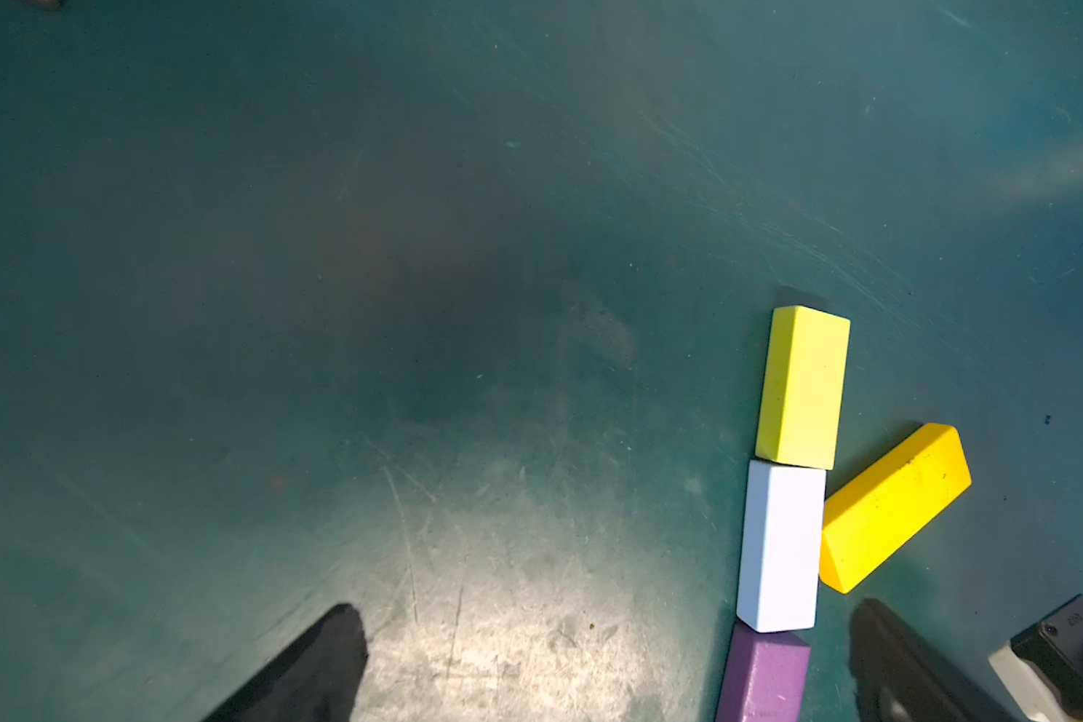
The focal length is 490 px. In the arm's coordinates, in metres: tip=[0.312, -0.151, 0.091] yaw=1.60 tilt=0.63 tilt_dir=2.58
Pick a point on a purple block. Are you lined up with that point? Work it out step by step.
Purple block: at (766, 664)
Going straight down, the gripper lands at: (519, 490)
Gap right in the picture ≈ 0.093 m
Gap up in the picture ≈ -0.068 m
Picture right, in the arm's axes = (cos(yaw), sin(yaw)) = (cos(1.60), sin(1.60)) = (-0.029, 1.000)
Picture up, in the arm's axes = (-sin(yaw), cos(yaw)) = (-1.000, -0.029)
Move = gap right * picture right + gap up * picture up = 0.093 * (-0.029, 1.000) + (-0.068) * (-1.000, -0.029) = (0.065, 0.095) m
New position = tip + move = (0.312, -0.151) + (0.065, 0.095) = (0.377, -0.056) m
Length of the move = sqrt(0.065^2 + 0.095^2) = 0.115 m
Lined up (within 0.02 m)? 0.115 >= 0.02, so no
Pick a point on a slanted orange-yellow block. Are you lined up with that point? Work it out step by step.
Slanted orange-yellow block: at (907, 488)
Going straight down, the gripper lands at: (519, 490)
Gap right in the picture ≈ 0.173 m
Gap up in the picture ≈ -0.014 m
Picture right, in the arm's axes = (cos(yaw), sin(yaw)) = (cos(1.60), sin(1.60)) = (-0.029, 1.000)
Picture up, in the arm's axes = (-sin(yaw), cos(yaw)) = (-1.000, -0.029)
Move = gap right * picture right + gap up * picture up = 0.173 * (-0.029, 1.000) + (-0.014) * (-1.000, -0.029) = (0.009, 0.173) m
New position = tip + move = (0.312, -0.151) + (0.009, 0.173) = (0.321, 0.022) m
Length of the move = sqrt(0.009^2 + 0.173^2) = 0.173 m
Lined up (within 0.02 m)? 0.173 >= 0.02, so no
